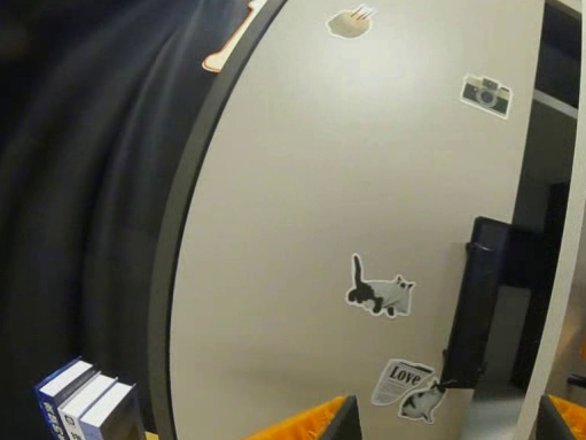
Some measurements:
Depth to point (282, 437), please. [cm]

Approx. 11.0 cm

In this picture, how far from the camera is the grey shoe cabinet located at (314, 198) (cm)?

Approx. 26.4 cm

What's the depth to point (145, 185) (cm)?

Approx. 49.6 cm

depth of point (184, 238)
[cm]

Approx. 26.1 cm

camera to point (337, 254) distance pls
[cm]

Approx. 25.9 cm

